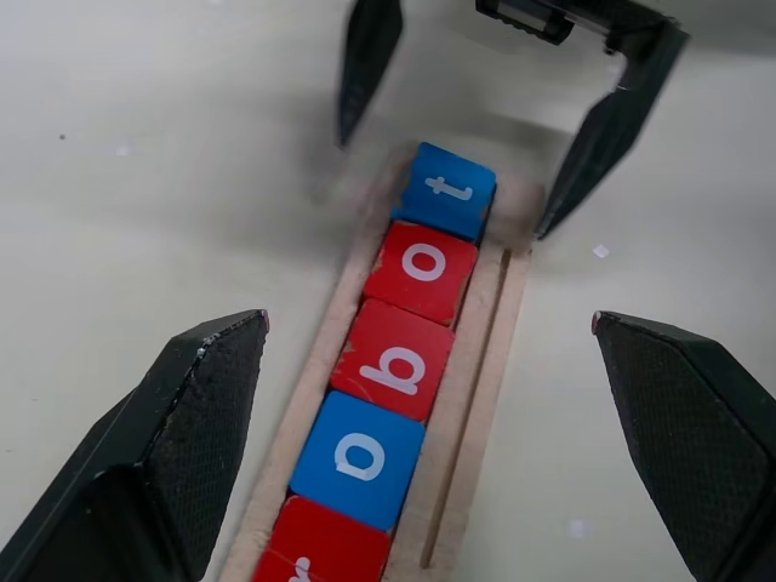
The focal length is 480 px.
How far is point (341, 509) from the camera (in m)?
0.134
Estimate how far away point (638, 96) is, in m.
0.140
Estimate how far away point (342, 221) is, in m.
0.179
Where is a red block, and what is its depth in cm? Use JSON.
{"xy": [392, 363], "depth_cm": 15.2}
